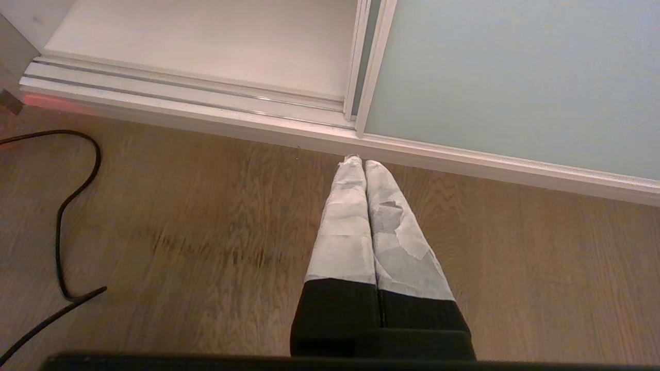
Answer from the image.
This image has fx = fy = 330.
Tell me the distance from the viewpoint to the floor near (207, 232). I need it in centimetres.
72.3 centimetres
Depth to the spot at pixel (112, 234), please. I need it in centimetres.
70.5 centimetres
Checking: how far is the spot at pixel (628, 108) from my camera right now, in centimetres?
57.1 centimetres
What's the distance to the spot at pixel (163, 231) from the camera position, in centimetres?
71.6 centimetres
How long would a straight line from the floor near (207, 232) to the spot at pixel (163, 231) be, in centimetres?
9.2 centimetres
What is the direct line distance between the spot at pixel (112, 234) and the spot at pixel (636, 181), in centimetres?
119.0 centimetres
